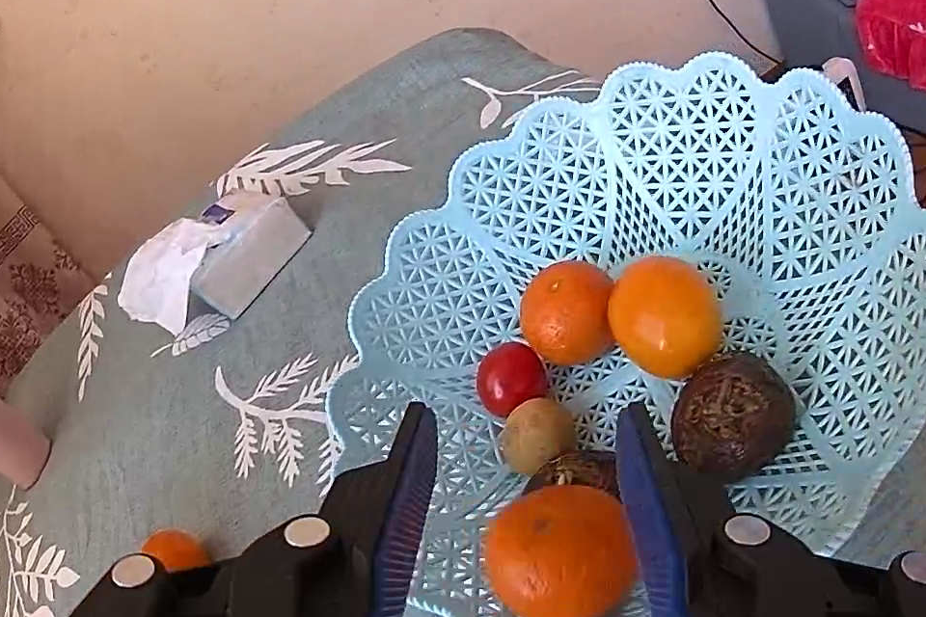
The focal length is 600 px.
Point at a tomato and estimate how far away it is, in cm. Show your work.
Location: (508, 378)
Edge pixels: (478, 393), (540, 362)
Span in pixels = sqrt((540 - 478)**2 + (393 - 362)**2) = 69 px
Real span ~ 2.7 cm
Depth = focal length * real span / span in pixels = 600 * 2.7 / 69 = 23.5 cm
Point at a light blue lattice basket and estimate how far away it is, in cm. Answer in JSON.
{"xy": [787, 191], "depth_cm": 20.3}
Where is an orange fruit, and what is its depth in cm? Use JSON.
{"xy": [562, 548], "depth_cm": 12.7}
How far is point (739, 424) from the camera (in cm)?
15.9
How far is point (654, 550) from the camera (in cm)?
8.4
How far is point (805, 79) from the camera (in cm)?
18.1
